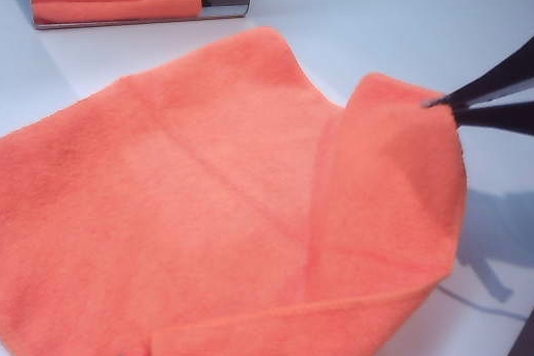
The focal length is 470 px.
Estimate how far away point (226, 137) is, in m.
0.33
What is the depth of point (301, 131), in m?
0.36
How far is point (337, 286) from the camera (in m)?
0.27
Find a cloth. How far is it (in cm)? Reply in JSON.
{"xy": [219, 228], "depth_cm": 27.8}
